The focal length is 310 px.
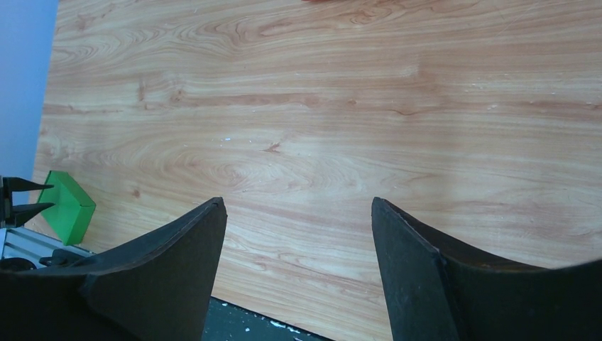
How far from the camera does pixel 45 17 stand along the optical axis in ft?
2.205

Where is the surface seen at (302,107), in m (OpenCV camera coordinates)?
(0.006, -0.074, 0.368)

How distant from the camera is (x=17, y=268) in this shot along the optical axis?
43.1 cm

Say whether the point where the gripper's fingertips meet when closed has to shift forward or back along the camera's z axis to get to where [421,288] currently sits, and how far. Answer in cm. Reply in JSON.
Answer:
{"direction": "back", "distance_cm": 6.2}

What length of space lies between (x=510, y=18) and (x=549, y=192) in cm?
16.2

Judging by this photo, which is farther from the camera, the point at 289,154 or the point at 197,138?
the point at 197,138

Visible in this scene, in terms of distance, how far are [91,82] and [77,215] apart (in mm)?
252

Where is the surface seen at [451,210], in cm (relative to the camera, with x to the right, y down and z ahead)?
(14.6, 4.0, 28.7)

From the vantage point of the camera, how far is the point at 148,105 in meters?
0.496

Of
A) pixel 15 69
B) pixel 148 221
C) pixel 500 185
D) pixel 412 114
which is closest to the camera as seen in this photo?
pixel 500 185

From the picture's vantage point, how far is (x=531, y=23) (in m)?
0.272

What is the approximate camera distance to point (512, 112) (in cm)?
27.2

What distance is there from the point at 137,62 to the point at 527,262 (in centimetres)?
59.9

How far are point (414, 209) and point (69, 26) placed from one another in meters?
0.759

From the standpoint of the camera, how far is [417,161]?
0.305 m

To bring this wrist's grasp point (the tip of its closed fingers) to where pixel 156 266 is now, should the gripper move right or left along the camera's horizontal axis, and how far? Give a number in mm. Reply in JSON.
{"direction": "left", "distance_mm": 31}

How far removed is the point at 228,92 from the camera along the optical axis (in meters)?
0.422

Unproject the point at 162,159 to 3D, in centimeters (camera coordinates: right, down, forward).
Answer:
(-21.0, -1.4, 47.0)

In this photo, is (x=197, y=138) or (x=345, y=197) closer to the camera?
(x=345, y=197)

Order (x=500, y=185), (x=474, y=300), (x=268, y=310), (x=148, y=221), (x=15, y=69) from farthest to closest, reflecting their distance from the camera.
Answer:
(x=15, y=69) > (x=148, y=221) > (x=268, y=310) > (x=500, y=185) > (x=474, y=300)

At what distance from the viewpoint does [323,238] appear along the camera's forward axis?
1.121 feet

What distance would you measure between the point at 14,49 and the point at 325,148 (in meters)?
0.727

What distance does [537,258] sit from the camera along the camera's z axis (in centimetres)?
25.5

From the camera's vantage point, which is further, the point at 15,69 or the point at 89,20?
the point at 15,69

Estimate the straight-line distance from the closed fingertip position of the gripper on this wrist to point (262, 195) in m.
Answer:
0.237

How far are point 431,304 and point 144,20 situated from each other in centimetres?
60.7

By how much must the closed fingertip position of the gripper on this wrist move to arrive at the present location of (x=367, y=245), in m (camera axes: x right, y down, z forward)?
(0.079, 0.062, 0.170)
